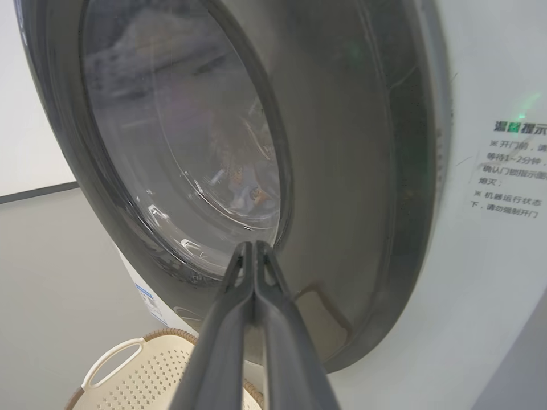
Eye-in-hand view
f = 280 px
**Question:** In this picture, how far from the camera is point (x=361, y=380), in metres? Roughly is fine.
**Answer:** 0.24 metres

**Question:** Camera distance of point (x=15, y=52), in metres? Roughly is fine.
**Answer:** 1.02 metres

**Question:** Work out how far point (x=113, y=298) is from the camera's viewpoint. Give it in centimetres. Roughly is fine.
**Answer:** 68 centimetres

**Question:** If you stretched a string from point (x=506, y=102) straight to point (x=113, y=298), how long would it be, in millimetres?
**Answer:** 802 millimetres

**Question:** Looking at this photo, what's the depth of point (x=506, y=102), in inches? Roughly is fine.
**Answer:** 4 inches

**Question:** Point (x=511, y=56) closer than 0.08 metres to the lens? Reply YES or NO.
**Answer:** NO

